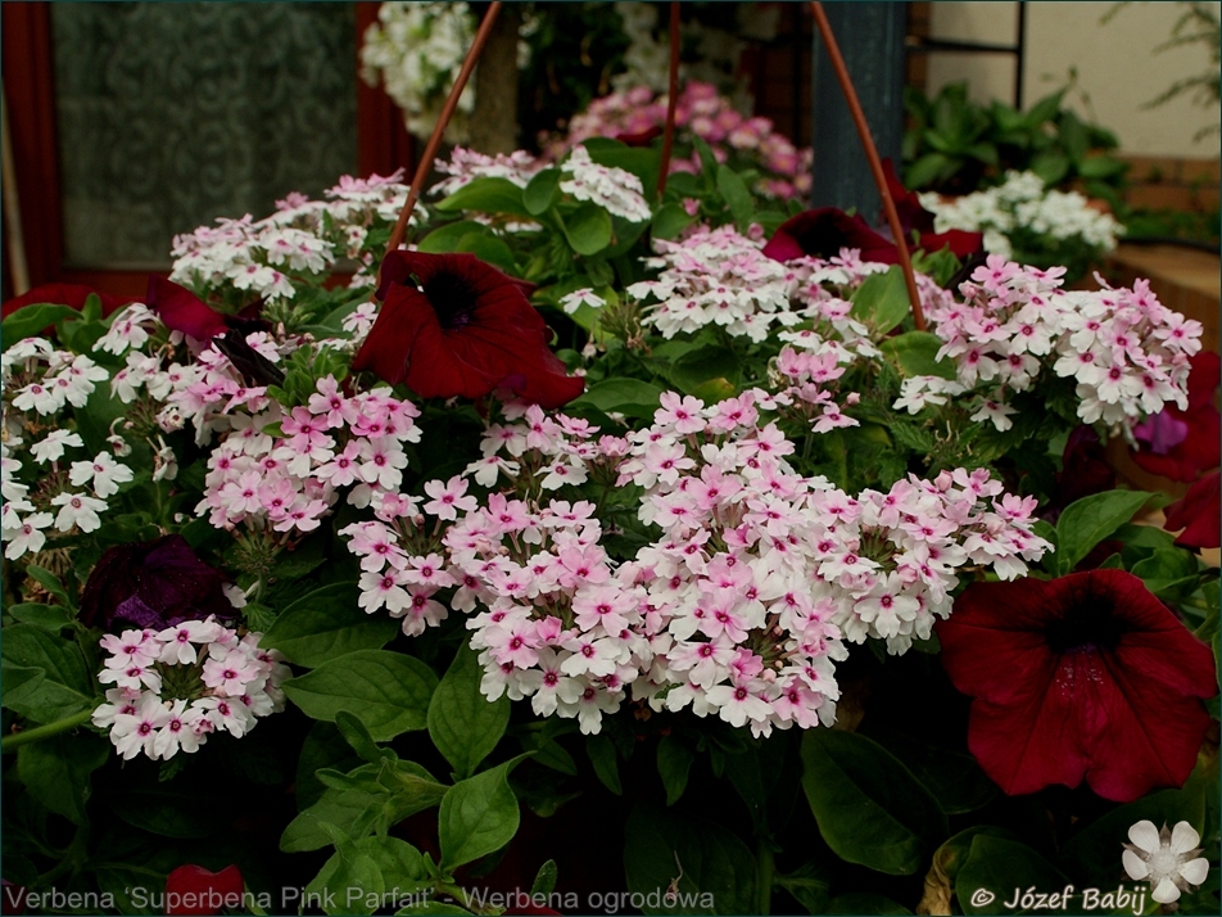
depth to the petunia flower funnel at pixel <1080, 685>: 524 millimeters.
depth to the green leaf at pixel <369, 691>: 520 millimeters.
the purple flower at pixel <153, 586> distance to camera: 538 millimeters.
